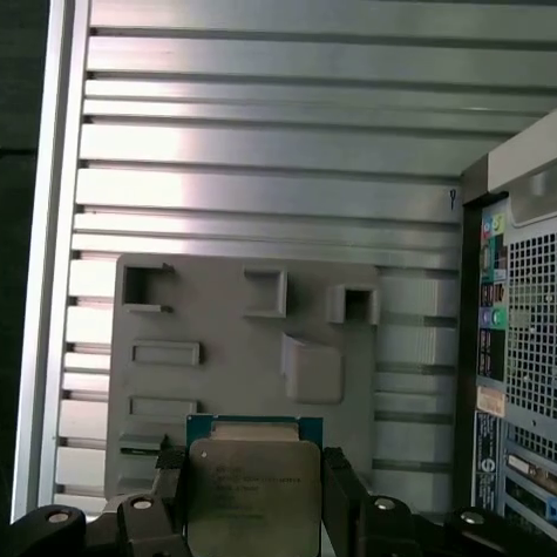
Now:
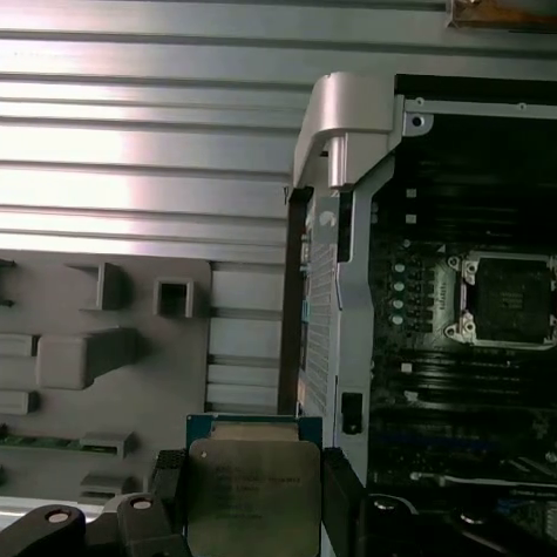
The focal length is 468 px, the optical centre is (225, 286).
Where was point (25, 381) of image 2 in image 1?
[191, 390]
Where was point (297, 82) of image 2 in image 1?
[464, 83]
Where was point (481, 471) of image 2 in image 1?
out of view
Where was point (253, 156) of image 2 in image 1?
[418, 159]
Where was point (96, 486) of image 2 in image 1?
hidden
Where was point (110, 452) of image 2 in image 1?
hidden
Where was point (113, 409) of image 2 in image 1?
hidden
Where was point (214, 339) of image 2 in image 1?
[380, 346]
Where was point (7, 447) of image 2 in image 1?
hidden
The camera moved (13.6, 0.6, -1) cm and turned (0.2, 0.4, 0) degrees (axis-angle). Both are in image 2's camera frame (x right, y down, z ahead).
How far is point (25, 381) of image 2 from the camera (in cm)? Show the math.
In image 1: (191, 390)
Lens distortion: small
Corrected for the turn = (191, 390) rotated by (-0.2, -0.4, 0) degrees = (188, 392)
Parallax in x = 188 − 25 = 163 px
Pixels from centre = 188 − 225 = -37 px
Depth = (focal length × move right − pixels from centre × move ahead) ÷ parallax = (468 × 13.6 − (-37) × (-1)) ÷ 163 = (6364.8 − 37) ÷ 163 = 6327.8 ÷ 163 = 38.8 cm
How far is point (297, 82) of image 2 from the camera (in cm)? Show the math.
In image 1: (464, 83)
Lens distortion: small
Corrected for the turn = (464, 83) rotated by (-0.2, -0.4, 0) degrees = (460, 86)
Parallax in x = 460 − 297 = 163 px
Pixels from centre = 460 − 225 = 235 px
Depth = (focal length × move right − pixels from centre × move ahead) ÷ parallax = (468 × 13.6 − 235 × (-1)) ÷ 163 = (6364.8 − (-235)) ÷ 163 = 6599.8 ÷ 163 = 40.5 cm
